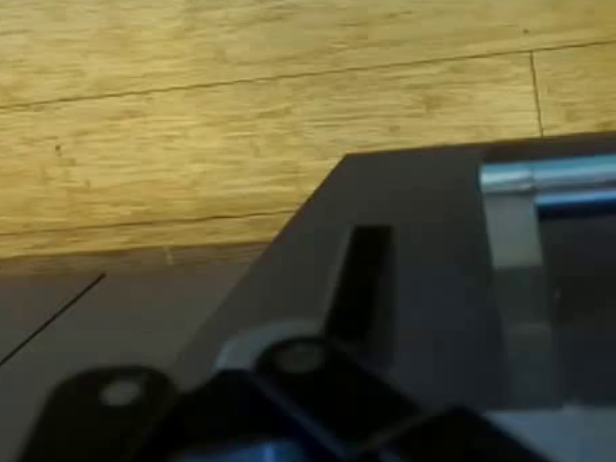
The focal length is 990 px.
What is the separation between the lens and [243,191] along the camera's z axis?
1008mm

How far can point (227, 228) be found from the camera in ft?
3.384

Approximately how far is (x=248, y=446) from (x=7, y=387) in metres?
0.753

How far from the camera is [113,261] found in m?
1.072

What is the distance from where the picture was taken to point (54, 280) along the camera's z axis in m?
1.038

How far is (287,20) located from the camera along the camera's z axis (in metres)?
0.917

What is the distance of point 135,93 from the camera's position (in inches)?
39.83

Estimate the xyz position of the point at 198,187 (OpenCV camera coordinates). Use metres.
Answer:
(-0.107, -0.045, 1.026)

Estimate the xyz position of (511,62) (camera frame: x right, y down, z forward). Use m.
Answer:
(0.180, -0.150, 0.857)

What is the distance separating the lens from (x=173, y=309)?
0.915m

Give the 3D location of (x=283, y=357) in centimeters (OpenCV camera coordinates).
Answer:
(-0.2, 1.4, 11.7)

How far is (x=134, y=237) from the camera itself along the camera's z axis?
3.544ft

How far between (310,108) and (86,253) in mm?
323

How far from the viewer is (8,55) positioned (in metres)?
1.068

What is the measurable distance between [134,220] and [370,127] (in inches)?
11.30
